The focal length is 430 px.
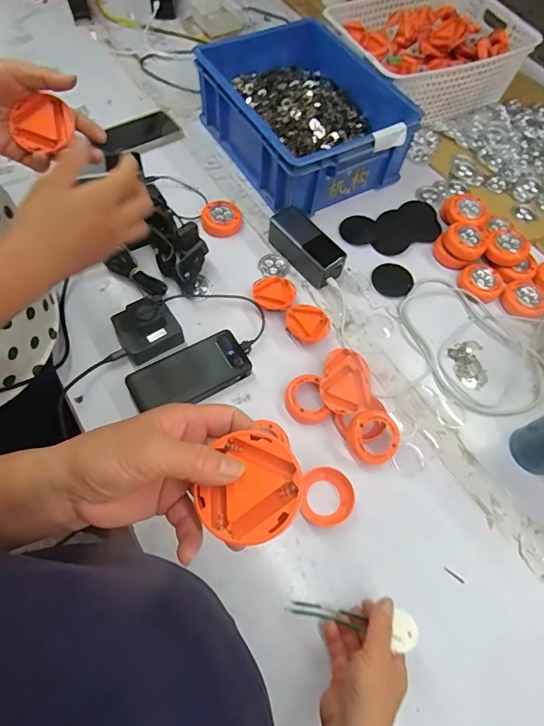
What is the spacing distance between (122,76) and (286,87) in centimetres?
37.4

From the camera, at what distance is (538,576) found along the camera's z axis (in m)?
0.50

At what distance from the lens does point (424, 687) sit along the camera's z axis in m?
0.45

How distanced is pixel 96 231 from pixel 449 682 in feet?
1.86

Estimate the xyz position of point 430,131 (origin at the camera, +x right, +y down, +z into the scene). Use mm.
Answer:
(321, -469, 864)

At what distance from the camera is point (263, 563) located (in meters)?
0.49

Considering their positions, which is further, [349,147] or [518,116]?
[518,116]

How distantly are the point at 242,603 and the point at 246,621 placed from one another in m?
0.02

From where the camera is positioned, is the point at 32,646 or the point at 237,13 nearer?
the point at 32,646

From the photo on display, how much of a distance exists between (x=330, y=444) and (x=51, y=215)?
15.64 inches

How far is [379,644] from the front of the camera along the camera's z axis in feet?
1.26

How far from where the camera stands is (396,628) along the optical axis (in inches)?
16.15

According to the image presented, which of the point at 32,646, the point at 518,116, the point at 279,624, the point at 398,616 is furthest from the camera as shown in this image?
the point at 518,116

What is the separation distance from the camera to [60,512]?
26.0 cm

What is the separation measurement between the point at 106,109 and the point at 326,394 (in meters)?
0.74

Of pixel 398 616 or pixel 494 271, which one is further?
pixel 494 271

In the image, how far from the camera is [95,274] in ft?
2.22

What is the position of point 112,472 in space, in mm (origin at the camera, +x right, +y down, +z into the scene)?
(-91, 63, 243)

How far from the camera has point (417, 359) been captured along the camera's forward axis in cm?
61.9

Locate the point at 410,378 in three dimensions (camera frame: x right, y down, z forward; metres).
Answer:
(0.197, 0.022, 0.603)

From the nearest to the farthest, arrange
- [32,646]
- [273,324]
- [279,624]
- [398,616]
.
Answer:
[32,646], [398,616], [279,624], [273,324]

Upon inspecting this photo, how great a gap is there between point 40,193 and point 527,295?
67.4cm

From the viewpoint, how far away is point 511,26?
0.86 metres
